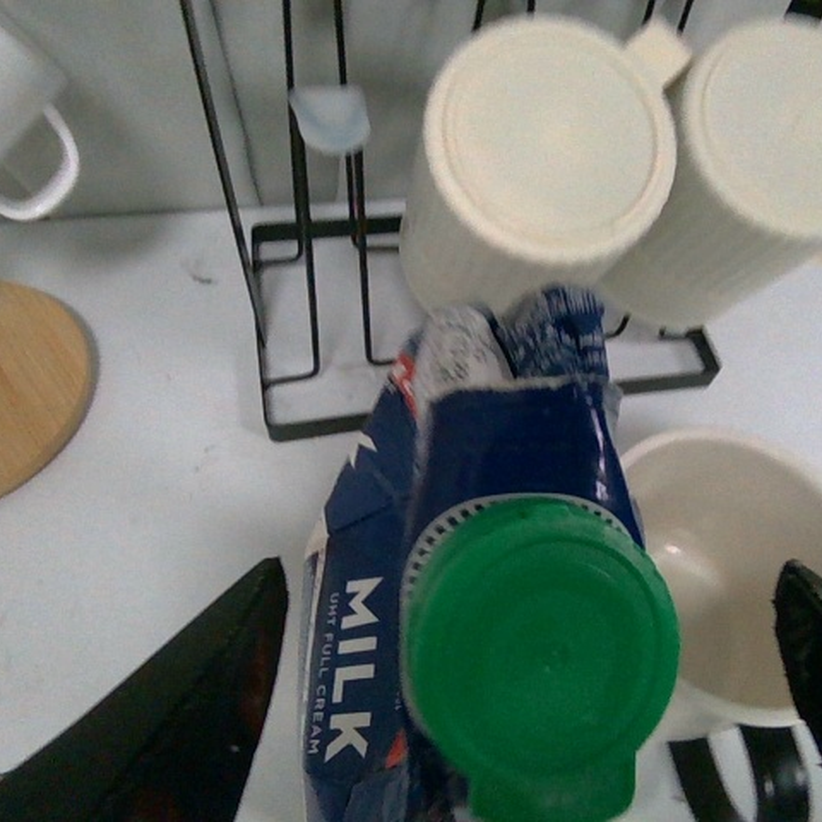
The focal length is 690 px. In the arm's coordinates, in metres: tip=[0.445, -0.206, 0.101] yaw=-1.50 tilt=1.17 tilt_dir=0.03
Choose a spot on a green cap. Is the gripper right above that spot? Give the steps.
Green cap: at (543, 641)
Going straight down, the gripper lands at: (515, 566)
Gap right in the picture ~ -0.002 m
Gap up in the picture ~ -0.021 m
Picture right, in the arm's axes = (cos(yaw), sin(yaw)) = (cos(-1.50), sin(-1.50)) = (0.071, -0.997)
Picture up, in the arm's axes = (-sin(yaw), cos(yaw)) = (0.997, 0.071)
Move = gap right * picture right + gap up * picture up = -0.002 * (0.071, -0.997) + (-0.021) * (0.997, 0.071) = (-0.021, 0.001) m
New position = tip + move = (0.445, -0.206) + (-0.021, 0.001) = (0.424, -0.205) m
Distance to move = sqrt((-0.021)**2 + 0.001**2) = 0.021 m
Lined up (within 0.02 m)? 0.021 >= 0.02, so no
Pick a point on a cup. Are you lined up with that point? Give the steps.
Cup: at (745, 540)
Going straight down, the gripper lands at: (515, 566)
Gap right in the picture ~ 0.118 m
Gap up in the picture ~ 0.077 m
Picture right, in the arm's axes = (cos(yaw), sin(yaw)) = (cos(-1.50), sin(-1.50)) = (0.071, -0.997)
Picture up, in the arm's axes = (-sin(yaw), cos(yaw)) = (0.997, 0.071)
Move = gap right * picture right + gap up * picture up = 0.118 * (0.071, -0.997) + 0.077 * (0.997, 0.071) = (0.085, -0.112) m
New position = tip + move = (0.445, -0.206) + (0.085, -0.112) = (0.530, -0.318) m
Distance to move = sqrt(0.085**2 + (-0.112)**2) = 0.141 m
Lined up (within 0.02 m)? 0.141 >= 0.02, so no
